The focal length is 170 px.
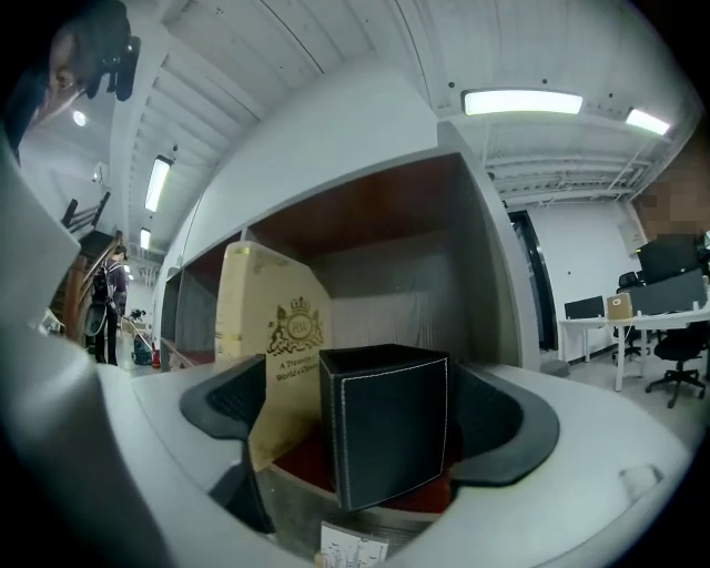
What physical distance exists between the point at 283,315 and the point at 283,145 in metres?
0.71

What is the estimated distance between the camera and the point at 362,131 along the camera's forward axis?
35.6 cm

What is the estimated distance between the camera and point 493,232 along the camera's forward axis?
9.2cm

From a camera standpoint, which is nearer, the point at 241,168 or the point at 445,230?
the point at 445,230

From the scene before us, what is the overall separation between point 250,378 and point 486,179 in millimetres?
194

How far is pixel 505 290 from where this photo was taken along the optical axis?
8.6cm

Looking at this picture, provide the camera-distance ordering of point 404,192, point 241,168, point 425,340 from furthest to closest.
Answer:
point 241,168
point 425,340
point 404,192

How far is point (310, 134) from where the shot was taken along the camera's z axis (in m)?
0.47

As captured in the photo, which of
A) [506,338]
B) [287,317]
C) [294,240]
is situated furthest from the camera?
[294,240]

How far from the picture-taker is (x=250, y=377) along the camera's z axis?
7.0 centimetres

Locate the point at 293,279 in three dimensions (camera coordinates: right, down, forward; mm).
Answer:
(-74, 2, 193)

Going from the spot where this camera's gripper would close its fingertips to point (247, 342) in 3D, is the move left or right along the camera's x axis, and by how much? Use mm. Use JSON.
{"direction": "left", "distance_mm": 86}

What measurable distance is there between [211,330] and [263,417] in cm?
38.0

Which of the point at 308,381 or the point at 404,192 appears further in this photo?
the point at 308,381

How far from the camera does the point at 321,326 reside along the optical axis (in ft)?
0.75

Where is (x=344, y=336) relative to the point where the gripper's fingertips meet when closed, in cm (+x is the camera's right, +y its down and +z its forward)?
(-1.0, 3.7, 13.9)

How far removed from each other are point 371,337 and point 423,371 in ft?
0.44

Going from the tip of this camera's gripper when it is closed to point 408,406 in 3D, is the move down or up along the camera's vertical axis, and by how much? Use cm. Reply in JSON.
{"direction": "down", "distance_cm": 3.1}

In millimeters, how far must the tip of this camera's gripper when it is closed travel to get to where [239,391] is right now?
66

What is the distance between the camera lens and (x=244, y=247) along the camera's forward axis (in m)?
0.14

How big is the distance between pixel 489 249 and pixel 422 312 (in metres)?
0.12

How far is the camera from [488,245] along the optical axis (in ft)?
0.34

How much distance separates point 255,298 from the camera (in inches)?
5.58

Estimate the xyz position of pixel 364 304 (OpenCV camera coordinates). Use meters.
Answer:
(0.013, 0.040, 0.244)

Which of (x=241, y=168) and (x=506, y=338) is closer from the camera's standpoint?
(x=506, y=338)

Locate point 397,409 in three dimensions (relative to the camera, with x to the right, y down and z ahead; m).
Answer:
(0.027, 0.084, 0.088)

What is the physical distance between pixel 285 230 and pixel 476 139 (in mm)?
2202
